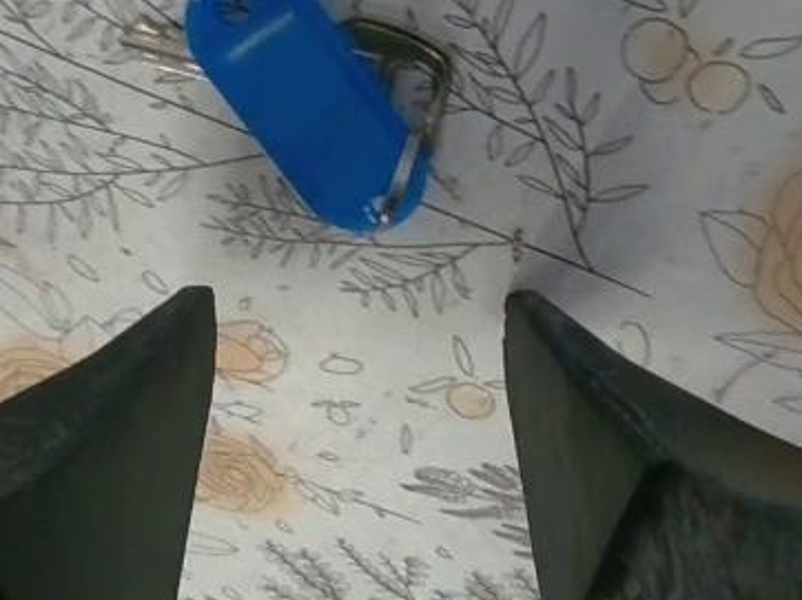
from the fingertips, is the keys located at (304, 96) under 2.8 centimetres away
No.
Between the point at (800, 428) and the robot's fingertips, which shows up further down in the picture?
The point at (800, 428).
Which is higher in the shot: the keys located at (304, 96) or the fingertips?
The keys located at (304, 96).
